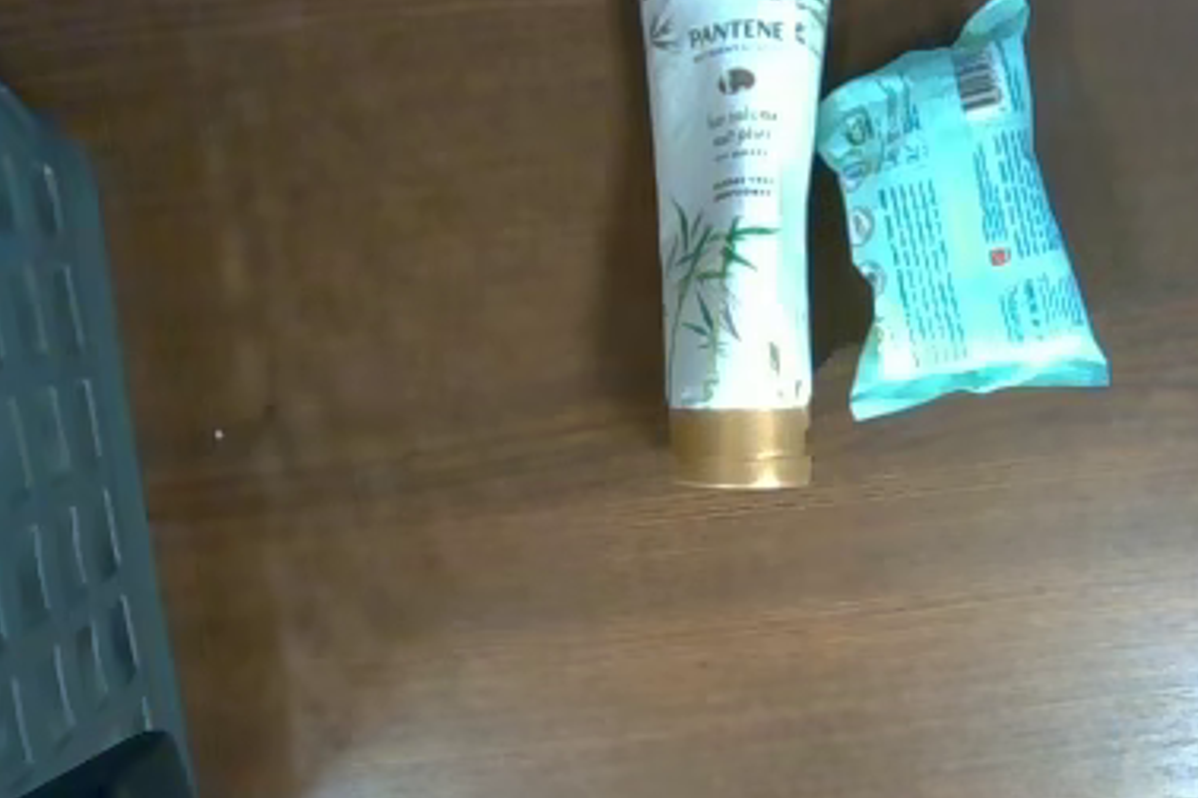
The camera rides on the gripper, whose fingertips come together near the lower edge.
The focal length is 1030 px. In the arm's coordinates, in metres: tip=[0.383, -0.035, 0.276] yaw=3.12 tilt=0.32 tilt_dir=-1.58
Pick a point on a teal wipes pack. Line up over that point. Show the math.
Teal wipes pack: at (930, 150)
Going straight down, the gripper lands at: (710, 425)
Gap right in the picture ≈ 0.070 m
Gap up in the picture ≈ 0.089 m
Picture right, in the arm's axes = (cos(yaw), sin(yaw)) = (cos(3.12), sin(3.12)) = (-1.000, 0.022)
Picture up, in the arm's axes = (-sin(yaw), cos(yaw)) = (-0.022, -1.000)
Move = gap right · picture right + gap up · picture up = 0.070 · (-1.000, 0.022) + 0.089 · (-0.022, -1.000) = (-0.072, -0.087) m
Goal = tip + move = (0.383, -0.035) + (-0.072, -0.087) = (0.311, -0.122) m
Distance to move = √((-0.072)² + (-0.087)²) = 0.113 m
Lined up before moving (within 0.02 m)? 0.113 ≥ 0.02, so no
